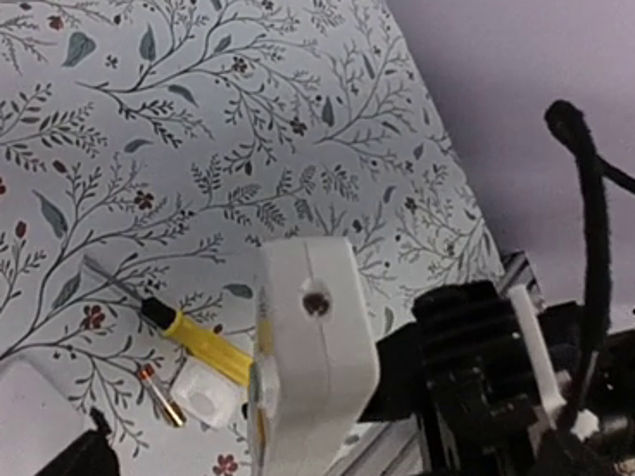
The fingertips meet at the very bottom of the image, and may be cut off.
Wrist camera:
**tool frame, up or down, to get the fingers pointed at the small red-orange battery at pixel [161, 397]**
down

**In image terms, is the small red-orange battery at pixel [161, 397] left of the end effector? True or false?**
True.

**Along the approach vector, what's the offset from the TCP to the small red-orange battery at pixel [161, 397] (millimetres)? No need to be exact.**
172

